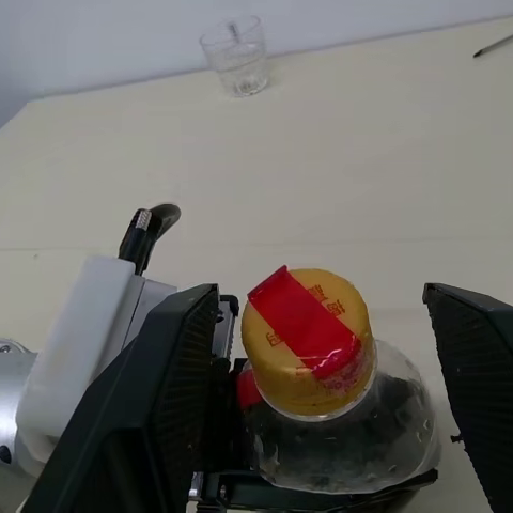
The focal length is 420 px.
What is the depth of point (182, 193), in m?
0.446
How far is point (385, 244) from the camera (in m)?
0.327
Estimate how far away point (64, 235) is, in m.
0.452
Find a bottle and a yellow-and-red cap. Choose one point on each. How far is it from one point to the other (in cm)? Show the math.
Bottle: at (331, 410), depth ~ 9.8 cm
Yellow-and-red cap: at (307, 337), depth ~ 9.0 cm
Difference in the image plane ~ 2.0 cm
Depth difference = 9.8 - 9.0 = 0.8 cm
Total distance = sqrt(difference in the image plane**2 + depth difference**2) = sqrt(2.0**2 + 0.8**2) = 2.2 cm
